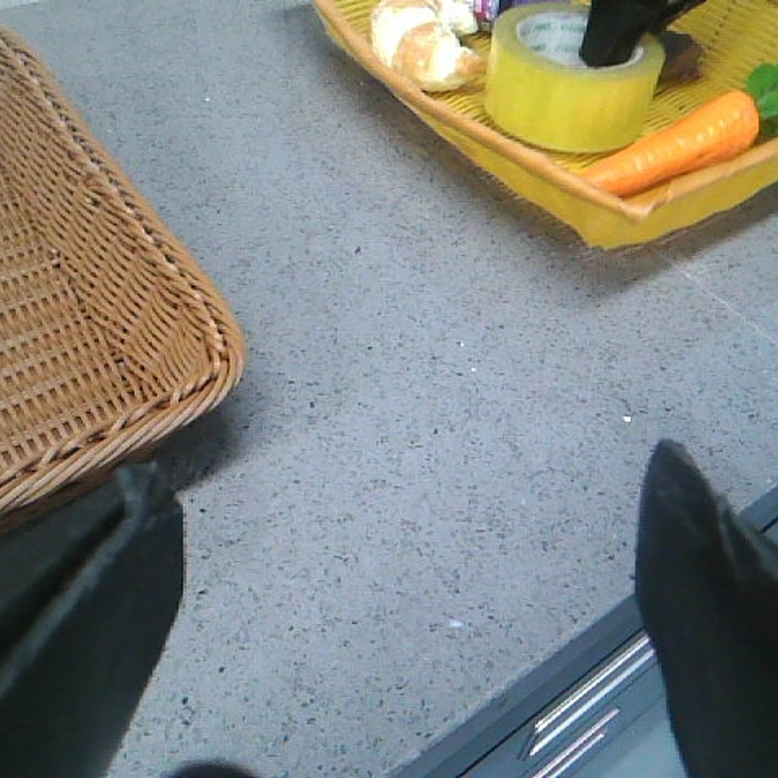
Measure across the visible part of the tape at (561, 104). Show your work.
Actual size ≈ 10.6 cm
Edge pixels: (490, 55), (648, 103)
Size in pixels = √((648 − 490)² + (103 − 55)²) = 165 px
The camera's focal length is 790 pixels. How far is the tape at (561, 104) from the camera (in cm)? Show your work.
Distance = focal length × actual size ÷ size in pixels = 790 × 10.6 ÷ 165 = 50.8 cm
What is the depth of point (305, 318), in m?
0.43
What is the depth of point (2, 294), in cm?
40.1
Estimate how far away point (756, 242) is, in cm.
49.3
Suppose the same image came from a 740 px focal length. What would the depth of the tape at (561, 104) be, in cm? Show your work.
Distance = focal length × actual size ÷ size in pixels = 740 × 10.6 ÷ 165 = 47.5 cm
